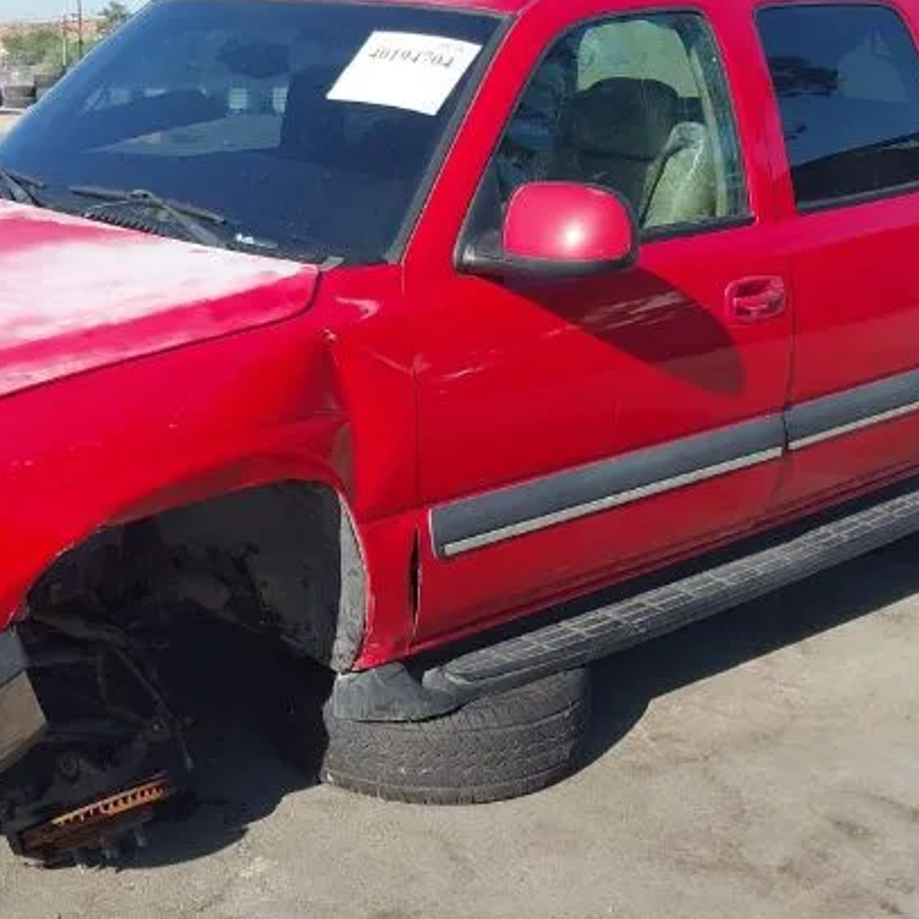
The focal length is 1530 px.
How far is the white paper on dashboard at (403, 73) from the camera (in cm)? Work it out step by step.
Edge pixels: (325, 97), (482, 46)
Actual size ≈ 38.4 cm
Size in pixels = √((482 − 325)² + (97 − 46)²) = 165 px
Distance = focal length × actual size / size in pixels = 1530 × 38.4 / 165 = 356.1 cm
